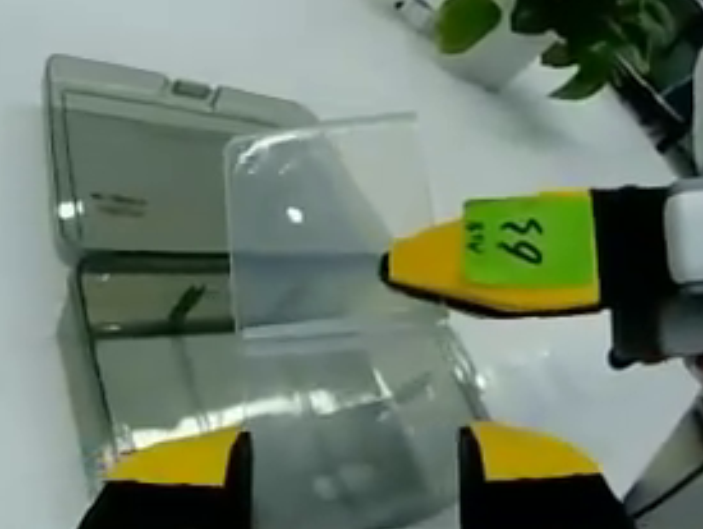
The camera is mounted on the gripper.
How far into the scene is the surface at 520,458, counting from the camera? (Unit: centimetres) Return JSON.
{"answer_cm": 9.0}
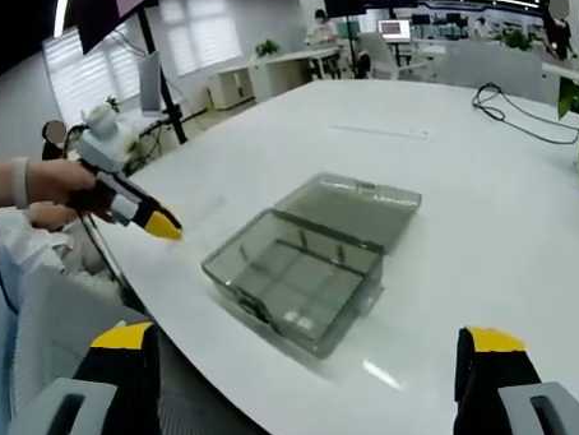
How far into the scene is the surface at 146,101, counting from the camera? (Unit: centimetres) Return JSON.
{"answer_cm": 91.8}
